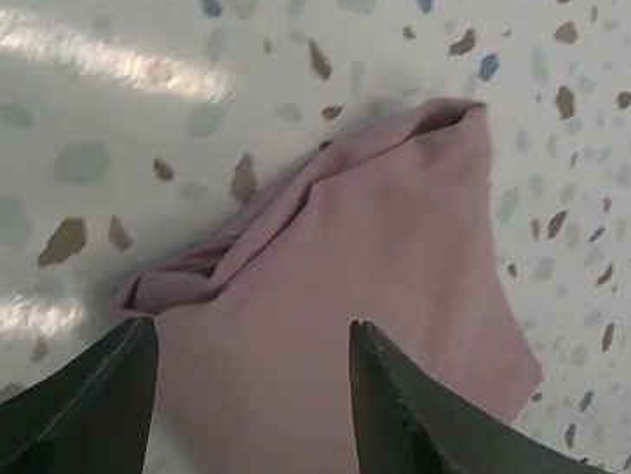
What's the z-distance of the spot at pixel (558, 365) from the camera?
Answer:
about 0.439 m
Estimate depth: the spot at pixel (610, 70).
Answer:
about 0.407 m
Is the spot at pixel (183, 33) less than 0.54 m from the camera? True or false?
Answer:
true
